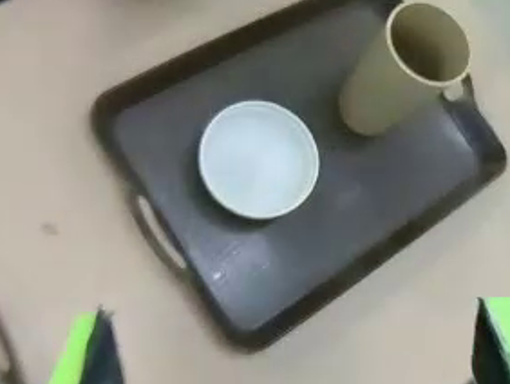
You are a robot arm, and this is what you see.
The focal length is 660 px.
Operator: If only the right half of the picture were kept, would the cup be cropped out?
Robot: no
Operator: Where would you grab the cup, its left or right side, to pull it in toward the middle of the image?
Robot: left
